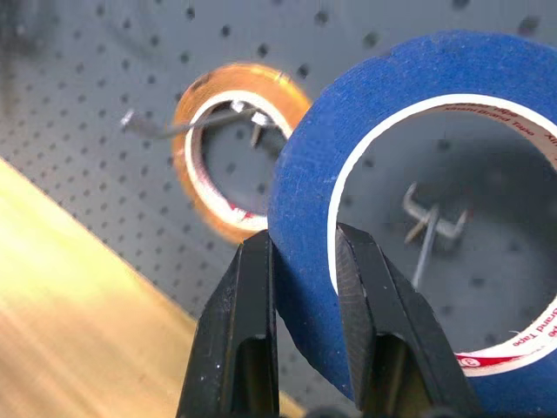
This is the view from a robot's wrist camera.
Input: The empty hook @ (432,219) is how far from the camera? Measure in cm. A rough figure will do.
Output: Around 15 centimetres
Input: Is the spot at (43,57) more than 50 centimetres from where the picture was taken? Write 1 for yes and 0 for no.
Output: 0
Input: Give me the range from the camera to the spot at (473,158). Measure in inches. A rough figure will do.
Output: Around 5 inches
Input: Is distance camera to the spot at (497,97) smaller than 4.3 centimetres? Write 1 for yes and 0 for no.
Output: 0
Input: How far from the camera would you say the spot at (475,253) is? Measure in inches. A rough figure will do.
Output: Around 6 inches
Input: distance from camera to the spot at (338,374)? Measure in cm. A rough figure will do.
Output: Around 9 centimetres
